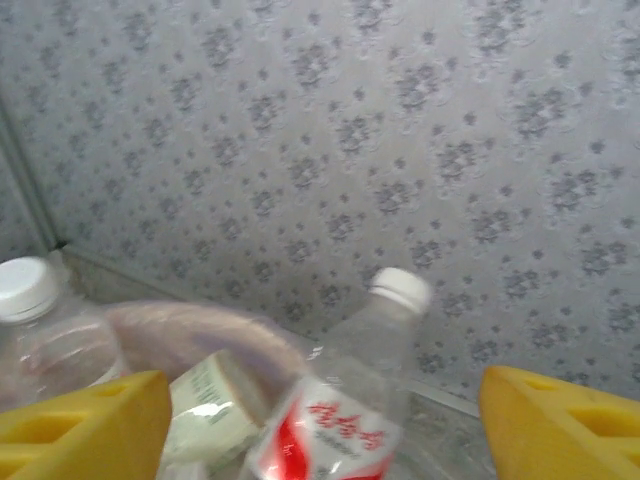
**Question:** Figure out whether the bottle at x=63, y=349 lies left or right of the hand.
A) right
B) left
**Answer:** B

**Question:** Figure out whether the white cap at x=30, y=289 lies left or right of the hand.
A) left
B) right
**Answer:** A

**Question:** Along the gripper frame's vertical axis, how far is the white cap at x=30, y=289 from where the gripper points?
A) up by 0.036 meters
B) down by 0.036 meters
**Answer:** B

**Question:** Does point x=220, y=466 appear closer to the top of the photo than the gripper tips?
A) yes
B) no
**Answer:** B

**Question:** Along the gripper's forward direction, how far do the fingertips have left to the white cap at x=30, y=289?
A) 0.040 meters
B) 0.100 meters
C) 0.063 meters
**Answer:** B

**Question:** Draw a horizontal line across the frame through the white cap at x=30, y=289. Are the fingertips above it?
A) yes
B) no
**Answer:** B

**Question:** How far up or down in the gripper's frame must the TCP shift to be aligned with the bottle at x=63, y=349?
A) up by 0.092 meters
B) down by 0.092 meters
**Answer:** B

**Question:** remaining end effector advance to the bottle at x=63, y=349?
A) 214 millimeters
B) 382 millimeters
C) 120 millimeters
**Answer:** C

